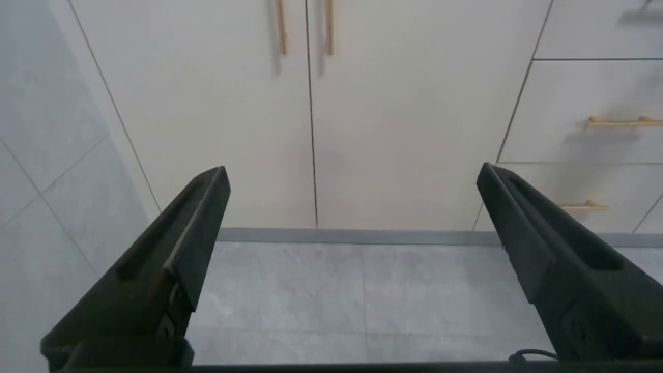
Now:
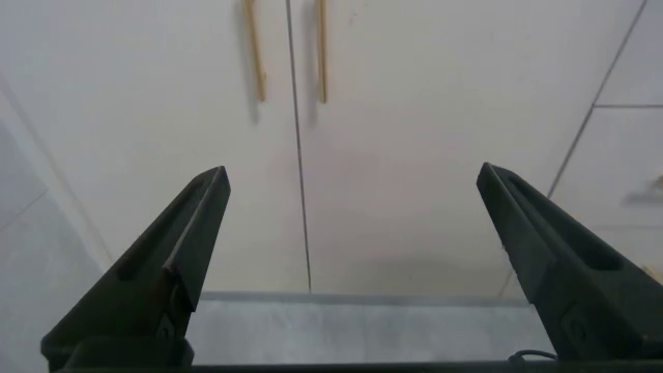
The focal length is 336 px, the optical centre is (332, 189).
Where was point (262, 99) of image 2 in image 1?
[284, 53]
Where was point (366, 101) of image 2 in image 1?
[360, 54]
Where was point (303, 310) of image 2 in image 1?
[310, 248]
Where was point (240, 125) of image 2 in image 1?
[267, 74]
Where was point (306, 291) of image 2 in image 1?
[313, 226]
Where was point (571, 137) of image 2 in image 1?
[516, 84]
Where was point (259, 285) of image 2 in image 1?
[275, 219]
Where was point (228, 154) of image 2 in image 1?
[256, 98]
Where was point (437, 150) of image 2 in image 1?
[415, 95]
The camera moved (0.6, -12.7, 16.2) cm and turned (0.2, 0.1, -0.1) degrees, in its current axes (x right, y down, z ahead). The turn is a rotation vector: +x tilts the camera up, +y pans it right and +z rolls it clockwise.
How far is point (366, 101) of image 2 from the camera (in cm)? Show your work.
In image 1: (360, 54)
Lens distortion: small
With the camera's turn undone = (360, 54) rotated by (-0.2, -0.1, 0.1) degrees = (360, 55)
Disparity in y = 55 - 101 = -46 px
Pixels from centre = 55 - 189 = -134 px
Depth = (focal length · move down - pixels from centre · move ahead) / disparity = (336 · (-12.7) - (-134) · 16.2) / (-46) = (-4267.2 - (-2170.8)) / (-46) = -2096.4 / (-46) = 45.6 cm
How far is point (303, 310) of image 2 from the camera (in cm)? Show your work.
In image 1: (310, 248)
Lens distortion: small
With the camera's turn undone = (310, 248) rotated by (-0.2, -0.1, 0.1) degrees = (309, 249)
Disparity in y = 249 - 310 = -61 px
Pixels from centre = 249 - 189 = 60 px
Depth = (focal length · move down - pixels from centre · move ahead) / disparity = (336 · (-12.7) - 60 · 16.2) / (-61) = (-4267.2 - 972) / (-61) = -5239.2 / (-61) = 85.9 cm
